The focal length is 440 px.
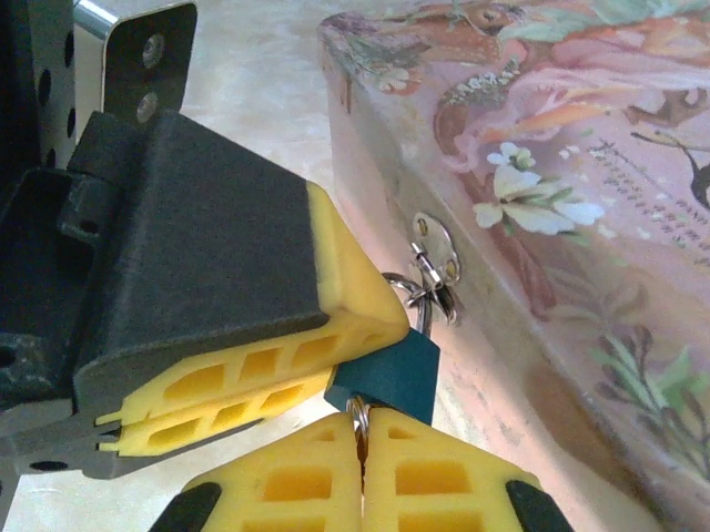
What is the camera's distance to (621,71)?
0.147 metres

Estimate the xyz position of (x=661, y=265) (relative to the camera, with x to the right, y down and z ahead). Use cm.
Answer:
(6.9, -0.1, 9.7)

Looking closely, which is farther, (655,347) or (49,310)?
(655,347)

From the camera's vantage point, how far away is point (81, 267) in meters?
0.071

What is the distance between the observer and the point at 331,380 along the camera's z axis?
96 millimetres

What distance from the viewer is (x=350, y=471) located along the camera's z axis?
0.220 feet

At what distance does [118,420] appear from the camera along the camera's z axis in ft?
0.215

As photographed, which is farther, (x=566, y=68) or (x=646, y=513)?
(x=566, y=68)

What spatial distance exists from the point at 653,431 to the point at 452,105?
0.339 ft

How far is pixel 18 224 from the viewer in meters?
0.068

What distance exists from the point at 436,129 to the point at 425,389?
0.252ft

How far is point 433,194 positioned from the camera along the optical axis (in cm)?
11.5

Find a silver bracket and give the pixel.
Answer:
(448, 249)

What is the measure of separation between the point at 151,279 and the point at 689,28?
0.680 feet

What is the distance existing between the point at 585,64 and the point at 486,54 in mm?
34

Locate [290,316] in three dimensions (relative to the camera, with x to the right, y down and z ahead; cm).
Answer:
(-1.0, 0.7, 6.9)

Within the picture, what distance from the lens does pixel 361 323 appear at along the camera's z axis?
0.266ft

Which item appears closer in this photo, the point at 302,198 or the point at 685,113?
the point at 302,198
